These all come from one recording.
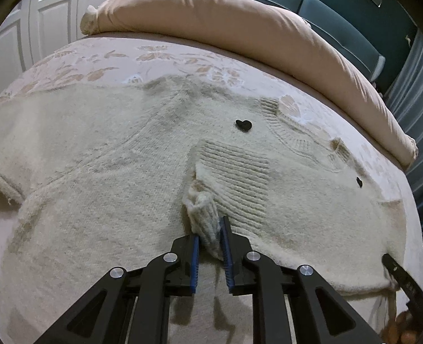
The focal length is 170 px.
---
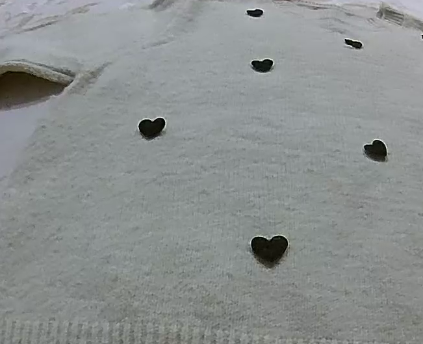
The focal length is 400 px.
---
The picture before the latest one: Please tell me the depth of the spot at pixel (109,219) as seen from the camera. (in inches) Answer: approximately 4.3 inches
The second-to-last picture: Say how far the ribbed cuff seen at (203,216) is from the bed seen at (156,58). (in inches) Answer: approximately 12.3 inches
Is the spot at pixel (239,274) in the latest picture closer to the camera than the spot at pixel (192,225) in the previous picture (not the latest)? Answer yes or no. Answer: no
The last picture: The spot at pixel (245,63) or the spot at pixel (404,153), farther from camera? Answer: the spot at pixel (245,63)
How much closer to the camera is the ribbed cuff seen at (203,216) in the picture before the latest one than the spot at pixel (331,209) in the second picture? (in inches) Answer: 5.5 inches
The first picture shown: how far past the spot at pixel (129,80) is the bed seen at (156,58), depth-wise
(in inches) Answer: approximately 2.5 inches
